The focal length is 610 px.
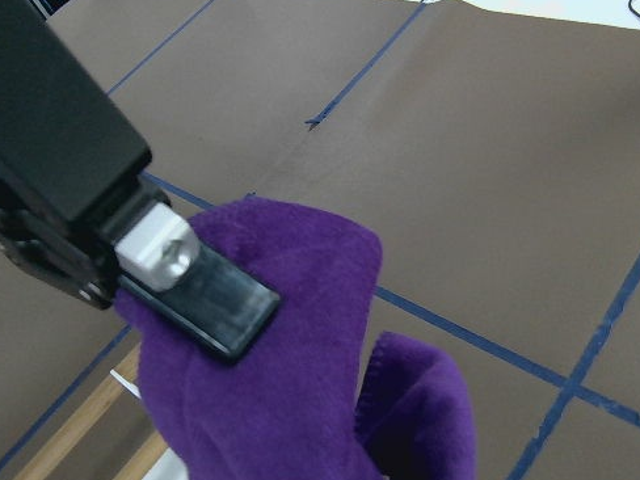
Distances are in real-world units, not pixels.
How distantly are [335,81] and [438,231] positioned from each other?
0.30 meters

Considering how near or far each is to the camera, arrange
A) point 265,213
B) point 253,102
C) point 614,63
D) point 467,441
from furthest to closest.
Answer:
1. point 253,102
2. point 614,63
3. point 265,213
4. point 467,441

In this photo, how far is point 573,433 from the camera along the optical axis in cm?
42.6

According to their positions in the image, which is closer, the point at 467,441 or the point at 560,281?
the point at 467,441

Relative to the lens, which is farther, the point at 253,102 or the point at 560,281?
the point at 253,102

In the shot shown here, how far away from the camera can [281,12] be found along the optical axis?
93.8cm

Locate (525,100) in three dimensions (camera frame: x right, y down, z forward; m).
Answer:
(0.217, -0.148, 0.645)

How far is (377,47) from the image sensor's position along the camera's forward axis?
2.615ft

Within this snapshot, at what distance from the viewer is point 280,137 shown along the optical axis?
2.465 feet

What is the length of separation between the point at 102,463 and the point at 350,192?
14.11 inches

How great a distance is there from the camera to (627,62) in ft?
2.06

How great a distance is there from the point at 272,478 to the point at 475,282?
414mm

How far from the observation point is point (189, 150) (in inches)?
31.44

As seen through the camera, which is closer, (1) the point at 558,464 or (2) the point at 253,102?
(1) the point at 558,464

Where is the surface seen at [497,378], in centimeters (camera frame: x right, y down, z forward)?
(13.9, 10.8, 47.0)

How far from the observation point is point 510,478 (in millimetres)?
422

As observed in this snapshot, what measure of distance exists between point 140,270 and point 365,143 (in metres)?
0.55

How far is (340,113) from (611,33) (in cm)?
31.0

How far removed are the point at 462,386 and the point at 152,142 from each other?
742mm

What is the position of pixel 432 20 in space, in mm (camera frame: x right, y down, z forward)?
(145, -284, 791)

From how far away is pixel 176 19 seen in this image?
3.442 ft

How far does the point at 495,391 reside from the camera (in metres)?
0.46

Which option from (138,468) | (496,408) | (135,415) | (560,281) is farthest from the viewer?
(135,415)
